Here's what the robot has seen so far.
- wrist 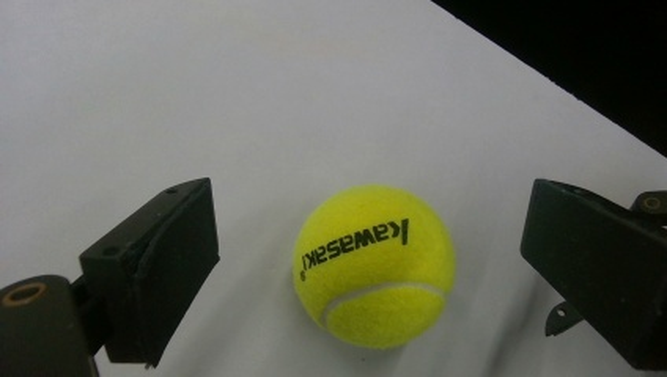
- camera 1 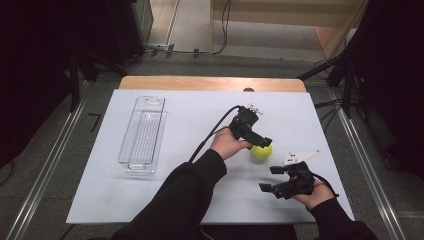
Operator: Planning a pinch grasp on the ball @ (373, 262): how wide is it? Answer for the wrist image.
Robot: 5.9 centimeters
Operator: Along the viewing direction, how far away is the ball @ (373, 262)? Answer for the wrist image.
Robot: 11.4 centimeters
